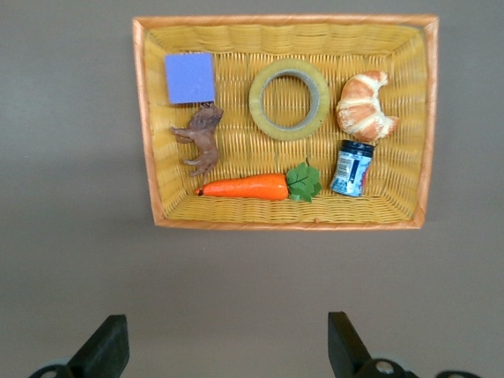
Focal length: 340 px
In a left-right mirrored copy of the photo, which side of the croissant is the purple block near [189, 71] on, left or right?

right

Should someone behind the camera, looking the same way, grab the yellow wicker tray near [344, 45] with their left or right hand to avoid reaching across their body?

right

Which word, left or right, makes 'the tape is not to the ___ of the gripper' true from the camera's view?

left

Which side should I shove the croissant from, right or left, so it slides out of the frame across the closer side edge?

left

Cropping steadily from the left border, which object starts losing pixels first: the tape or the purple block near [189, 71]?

the purple block

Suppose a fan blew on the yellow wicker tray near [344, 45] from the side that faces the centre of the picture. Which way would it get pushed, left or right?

right

